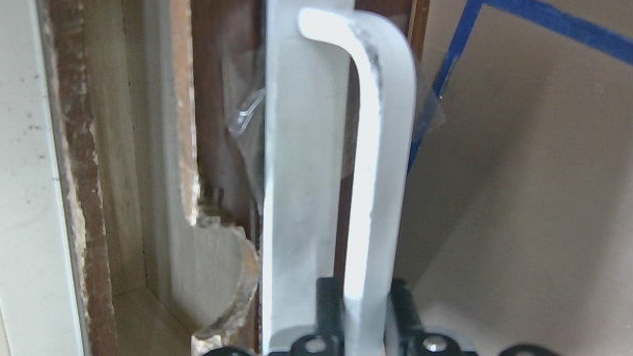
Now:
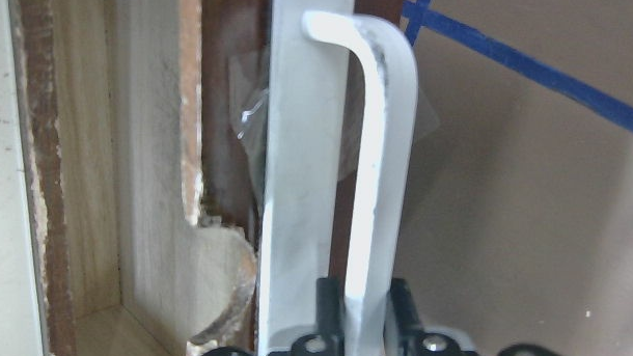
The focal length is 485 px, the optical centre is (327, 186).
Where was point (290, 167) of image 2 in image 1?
moved
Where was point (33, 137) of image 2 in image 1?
[68, 143]
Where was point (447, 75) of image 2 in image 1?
[514, 58]
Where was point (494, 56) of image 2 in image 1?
[571, 36]
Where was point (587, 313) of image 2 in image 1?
out of view
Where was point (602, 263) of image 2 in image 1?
out of view
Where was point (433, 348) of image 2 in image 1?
on the gripper
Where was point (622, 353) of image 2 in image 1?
out of view
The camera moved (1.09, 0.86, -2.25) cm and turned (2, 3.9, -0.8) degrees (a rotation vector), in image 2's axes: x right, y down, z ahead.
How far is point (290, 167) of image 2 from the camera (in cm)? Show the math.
Match in image 1: it moved, so can't triangulate
Depth ≈ 13.6 cm
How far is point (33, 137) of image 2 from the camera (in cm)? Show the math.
Match in image 1: (68, 143)
Lens distortion: small
Corrected for the turn = (68, 143) rotated by (-2, -3.9, 0.8) degrees = (25, 155)
Disparity in y = 155 − 137 = 18 px
Pixels from centre = 155 − 186 = -31 px
Depth = (focal length × move down − pixels from centre × move ahead) / disparity = (485 × 0.86 − (-31) × (-2.25)) / 18 = (417.1 − 69.75) / 18 = 347.35 / 18 = 19.3 cm
